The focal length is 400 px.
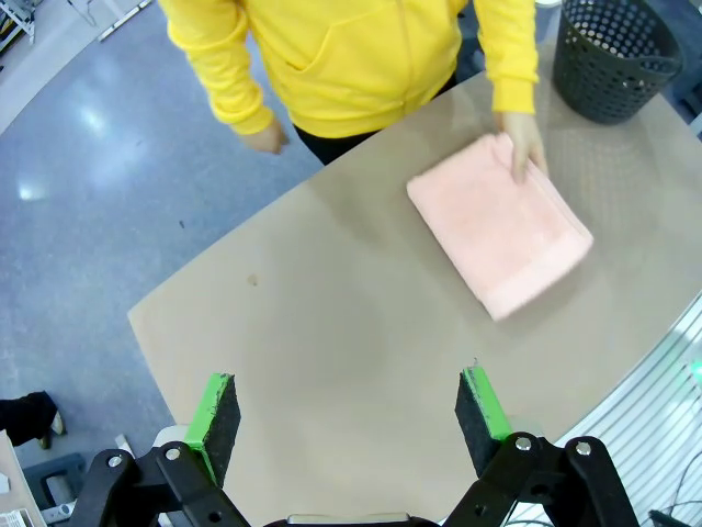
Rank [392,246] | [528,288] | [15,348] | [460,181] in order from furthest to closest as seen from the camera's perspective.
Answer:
[15,348] > [392,246] > [460,181] > [528,288]

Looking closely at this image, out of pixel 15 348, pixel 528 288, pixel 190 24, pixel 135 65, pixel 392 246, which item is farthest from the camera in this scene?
pixel 135 65

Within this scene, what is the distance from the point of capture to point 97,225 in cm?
179.0

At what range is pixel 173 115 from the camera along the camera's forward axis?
1.874 m

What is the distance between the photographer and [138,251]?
171.2cm

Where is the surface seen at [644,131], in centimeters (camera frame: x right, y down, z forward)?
(60.0, -28.3, 61.9)

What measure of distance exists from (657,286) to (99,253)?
7.173 feet

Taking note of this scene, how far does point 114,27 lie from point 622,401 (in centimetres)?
343.6

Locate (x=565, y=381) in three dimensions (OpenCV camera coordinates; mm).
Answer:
(341, 177, 551)

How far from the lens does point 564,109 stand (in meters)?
0.653

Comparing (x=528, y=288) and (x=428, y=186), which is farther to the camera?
(x=428, y=186)

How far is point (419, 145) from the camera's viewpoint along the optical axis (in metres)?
0.675

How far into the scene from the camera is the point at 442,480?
21.49 inches

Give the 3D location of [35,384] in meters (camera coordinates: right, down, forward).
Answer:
(-1.772, 0.646, 1.667)

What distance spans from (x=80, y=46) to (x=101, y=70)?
493 mm

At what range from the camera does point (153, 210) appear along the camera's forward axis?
1751 millimetres

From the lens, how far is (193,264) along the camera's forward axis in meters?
0.685

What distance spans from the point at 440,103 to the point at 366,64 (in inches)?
8.11

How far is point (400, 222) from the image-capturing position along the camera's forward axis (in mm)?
647

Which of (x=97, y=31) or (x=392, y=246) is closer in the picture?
(x=392, y=246)

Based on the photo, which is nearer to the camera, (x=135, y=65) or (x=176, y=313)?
(x=176, y=313)

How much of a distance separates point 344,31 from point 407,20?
0.317ft

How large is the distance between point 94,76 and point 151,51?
0.490 meters
